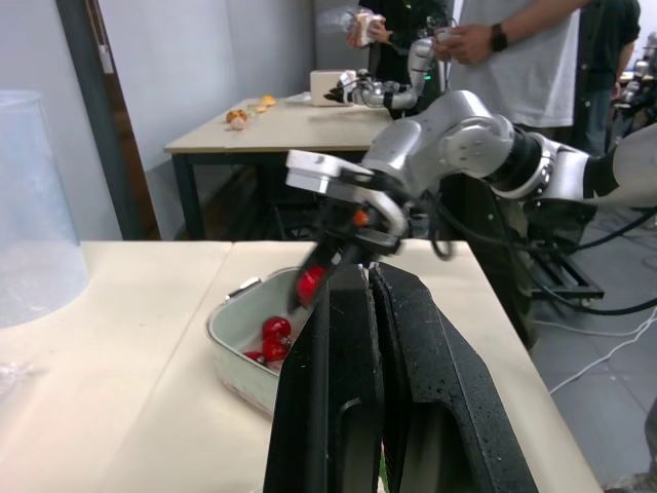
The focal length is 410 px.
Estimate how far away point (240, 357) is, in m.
0.344
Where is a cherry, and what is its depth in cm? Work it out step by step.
Pixel: (274, 326)
Edges: (262, 327), (290, 326)
Apparent size = √((290 − 262)² + (327 − 326)²) = 28 px
True size ≈ 3.0 cm
Distance = focal length × true size / apparent size = 410 × 3.0 / 28 = 43.9 cm
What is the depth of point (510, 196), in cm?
38.3
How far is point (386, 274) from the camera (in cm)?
8.5
